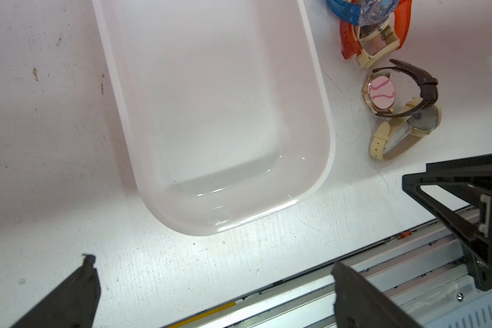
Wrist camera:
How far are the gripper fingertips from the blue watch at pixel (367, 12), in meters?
Distance is 0.283 m.
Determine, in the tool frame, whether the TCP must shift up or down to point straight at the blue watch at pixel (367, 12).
Go up.
